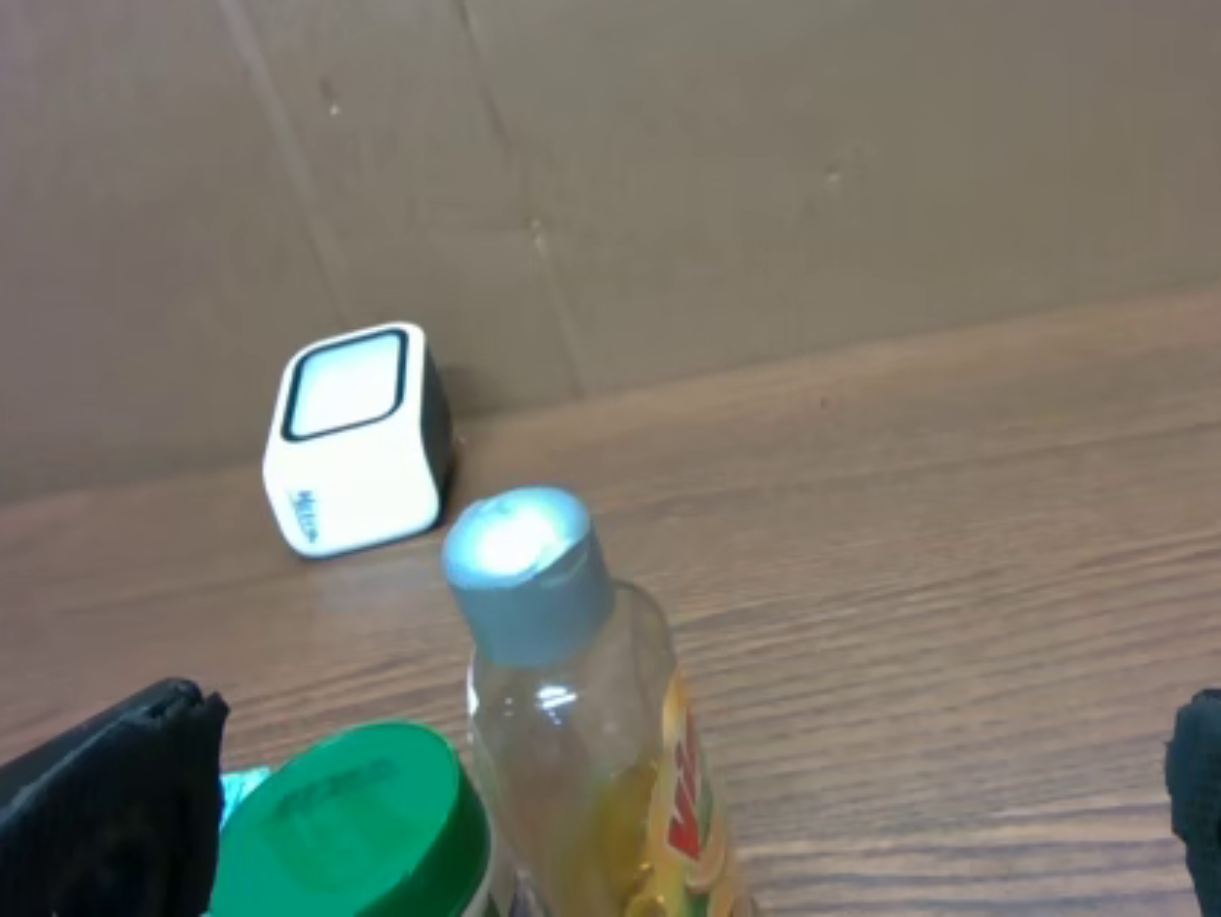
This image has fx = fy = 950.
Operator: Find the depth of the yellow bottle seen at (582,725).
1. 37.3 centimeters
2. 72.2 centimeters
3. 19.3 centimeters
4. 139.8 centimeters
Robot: 3.
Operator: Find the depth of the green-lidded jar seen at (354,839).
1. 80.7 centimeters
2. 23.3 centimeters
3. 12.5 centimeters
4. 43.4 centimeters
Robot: 2.
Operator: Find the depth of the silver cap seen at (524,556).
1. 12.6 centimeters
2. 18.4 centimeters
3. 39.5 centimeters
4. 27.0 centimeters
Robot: 2.
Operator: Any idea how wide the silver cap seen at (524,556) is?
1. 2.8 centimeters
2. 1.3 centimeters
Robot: 1.
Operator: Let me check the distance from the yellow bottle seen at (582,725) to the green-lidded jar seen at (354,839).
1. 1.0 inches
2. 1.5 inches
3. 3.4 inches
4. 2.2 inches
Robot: 3.
